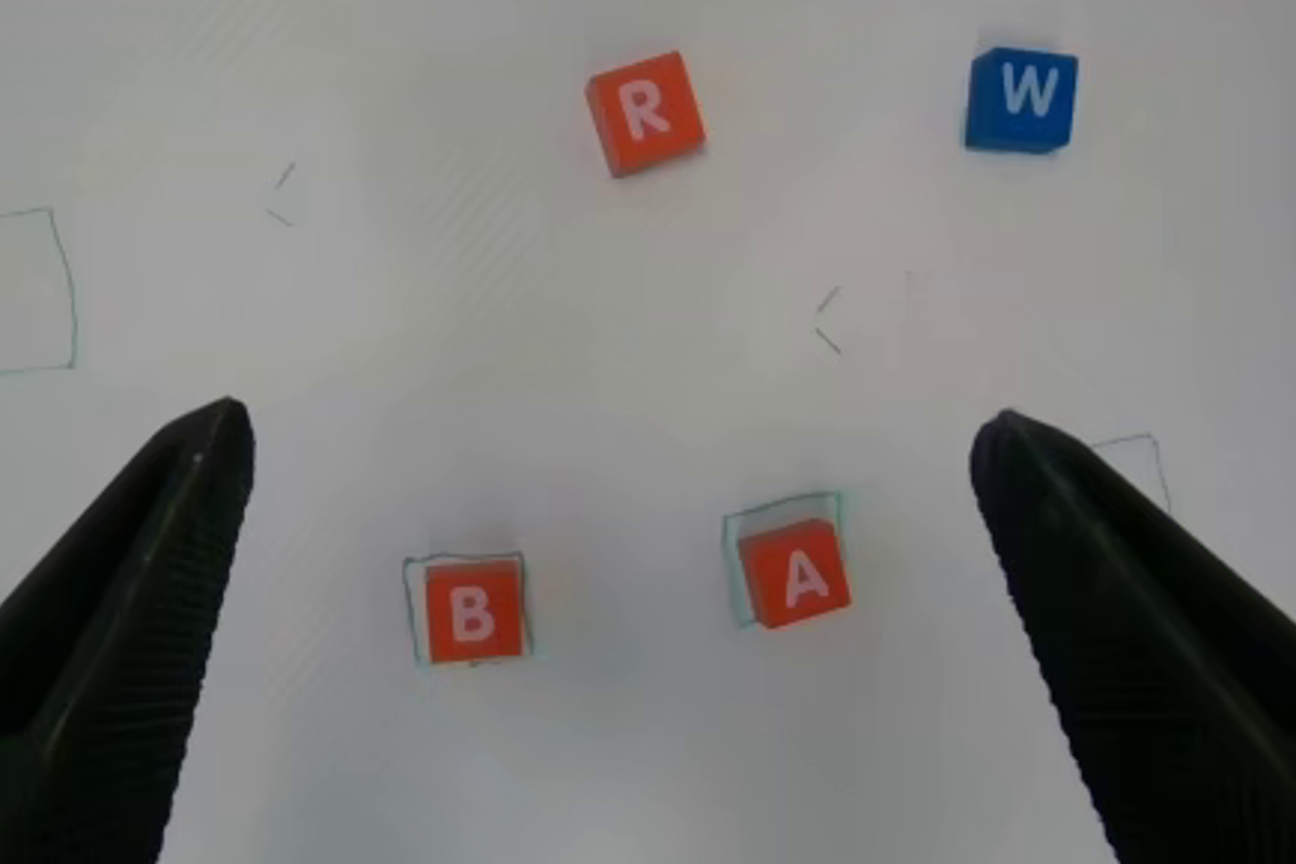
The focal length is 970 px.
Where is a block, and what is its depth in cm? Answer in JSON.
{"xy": [645, 105], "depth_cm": 30.2}
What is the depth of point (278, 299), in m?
0.310
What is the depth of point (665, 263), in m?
0.322
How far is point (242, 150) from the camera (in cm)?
30.5
